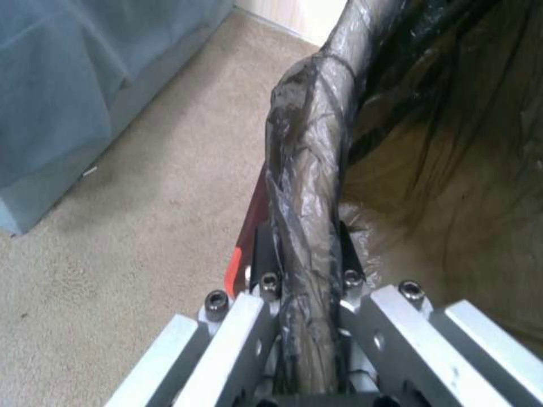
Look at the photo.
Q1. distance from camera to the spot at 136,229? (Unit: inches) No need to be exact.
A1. About 18 inches from the camera.

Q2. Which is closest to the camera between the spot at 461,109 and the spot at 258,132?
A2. The spot at 461,109, I think.

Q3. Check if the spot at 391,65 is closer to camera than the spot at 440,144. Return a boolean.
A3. True

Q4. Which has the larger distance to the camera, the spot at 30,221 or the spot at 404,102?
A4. It would be the spot at 30,221.

